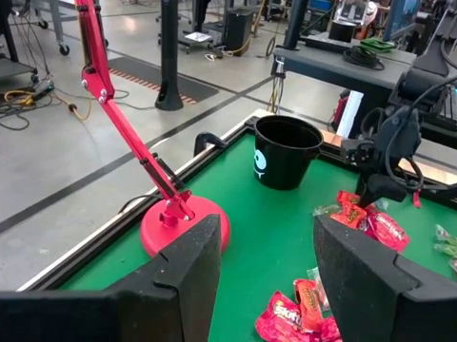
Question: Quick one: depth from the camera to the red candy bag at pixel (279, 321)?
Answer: 41.2 cm

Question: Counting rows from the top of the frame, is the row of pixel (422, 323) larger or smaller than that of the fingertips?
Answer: larger

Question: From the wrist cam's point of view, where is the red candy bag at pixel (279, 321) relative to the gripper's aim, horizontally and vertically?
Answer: 4.1 cm right and 27.1 cm down

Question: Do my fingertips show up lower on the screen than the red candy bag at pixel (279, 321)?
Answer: no

